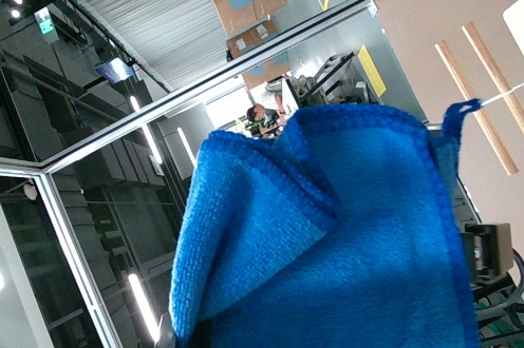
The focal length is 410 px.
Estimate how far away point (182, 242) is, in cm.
14.5
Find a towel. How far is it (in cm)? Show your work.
Position in the image: (320, 256)
Edge pixels: (172, 273), (466, 269)
Size in pixels = sqrt((466 - 172)^2 + (273 - 269)^2) = 294 px
Actual size ≈ 10.7 cm
Distance = focal length * actual size / size in pixels = 410 * 10.7 / 294 = 14.9 cm
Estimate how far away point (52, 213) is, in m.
1.302
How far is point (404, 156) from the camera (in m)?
0.152
